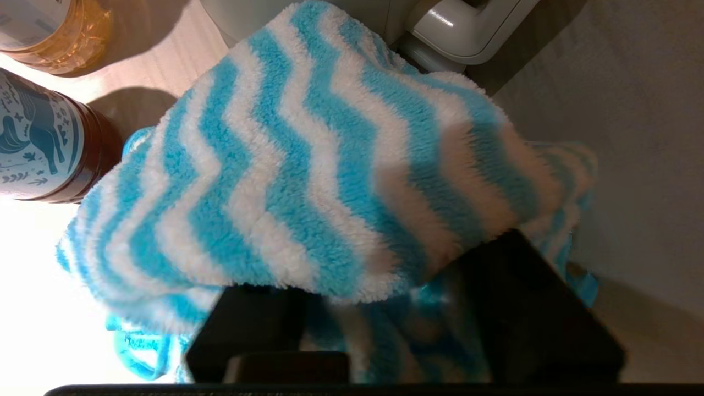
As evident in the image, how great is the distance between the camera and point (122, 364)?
8.72 inches

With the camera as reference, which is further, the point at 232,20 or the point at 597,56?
the point at 232,20

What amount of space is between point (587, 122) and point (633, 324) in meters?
0.098

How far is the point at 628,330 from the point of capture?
0.550 ft

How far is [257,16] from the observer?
165mm

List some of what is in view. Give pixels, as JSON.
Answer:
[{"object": "cloth", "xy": [308, 164]}]

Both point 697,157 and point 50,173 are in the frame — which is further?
point 50,173

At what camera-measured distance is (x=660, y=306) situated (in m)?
0.144

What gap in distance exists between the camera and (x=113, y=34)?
243mm

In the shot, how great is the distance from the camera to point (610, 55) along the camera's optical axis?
127 mm

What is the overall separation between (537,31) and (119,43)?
0.261m

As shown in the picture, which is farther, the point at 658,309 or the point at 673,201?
the point at 658,309

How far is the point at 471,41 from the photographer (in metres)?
0.163

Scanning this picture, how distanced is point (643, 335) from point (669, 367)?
14 mm

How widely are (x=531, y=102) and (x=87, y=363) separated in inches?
11.97

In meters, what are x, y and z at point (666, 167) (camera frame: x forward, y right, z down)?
(0.121, 0.109, -0.011)

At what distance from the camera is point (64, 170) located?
18.9 cm

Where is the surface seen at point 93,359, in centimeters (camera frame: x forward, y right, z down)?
(22.3, -16.4, 10.1)
